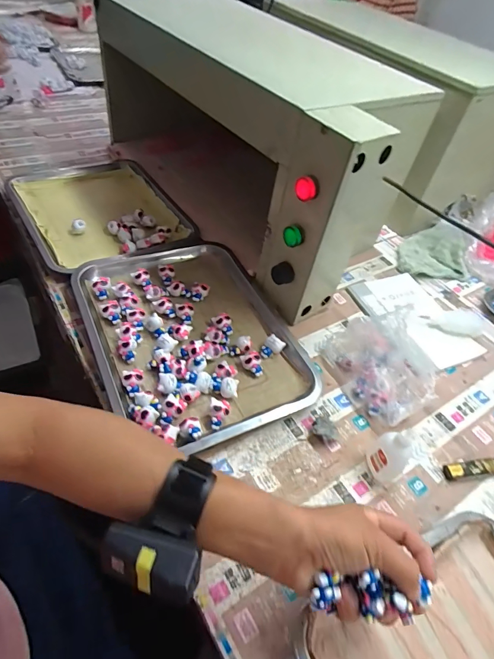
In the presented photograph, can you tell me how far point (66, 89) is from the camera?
118.5 cm

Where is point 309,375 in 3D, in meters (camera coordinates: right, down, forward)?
(0.084, 0.063, 0.531)

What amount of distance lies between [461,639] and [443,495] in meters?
0.137

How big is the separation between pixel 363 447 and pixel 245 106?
2.212ft

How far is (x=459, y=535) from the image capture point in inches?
16.23

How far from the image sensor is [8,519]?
0.459 metres

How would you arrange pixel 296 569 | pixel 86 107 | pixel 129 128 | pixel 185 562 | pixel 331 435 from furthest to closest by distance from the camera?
pixel 86 107, pixel 129 128, pixel 331 435, pixel 296 569, pixel 185 562

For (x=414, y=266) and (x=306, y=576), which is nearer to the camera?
(x=306, y=576)

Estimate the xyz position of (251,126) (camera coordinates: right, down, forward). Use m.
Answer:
(0.009, -0.430, 0.838)

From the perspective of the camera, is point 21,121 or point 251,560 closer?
point 251,560

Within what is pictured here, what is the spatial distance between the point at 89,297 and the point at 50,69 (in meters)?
1.163

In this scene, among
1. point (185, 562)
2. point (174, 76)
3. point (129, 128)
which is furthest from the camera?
point (129, 128)

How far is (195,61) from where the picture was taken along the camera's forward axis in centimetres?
68.3

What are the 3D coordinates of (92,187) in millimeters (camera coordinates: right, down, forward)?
(-317, -291, 804)

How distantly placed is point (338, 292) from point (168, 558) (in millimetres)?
512

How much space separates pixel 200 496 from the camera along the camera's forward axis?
0.289 m

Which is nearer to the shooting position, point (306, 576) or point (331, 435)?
point (306, 576)

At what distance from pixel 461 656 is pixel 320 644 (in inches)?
5.22

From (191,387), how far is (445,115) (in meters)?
0.645

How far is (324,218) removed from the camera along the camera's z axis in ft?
1.612

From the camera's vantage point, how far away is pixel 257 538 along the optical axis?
29.0 centimetres

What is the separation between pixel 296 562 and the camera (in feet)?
0.939

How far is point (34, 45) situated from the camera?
1419 mm
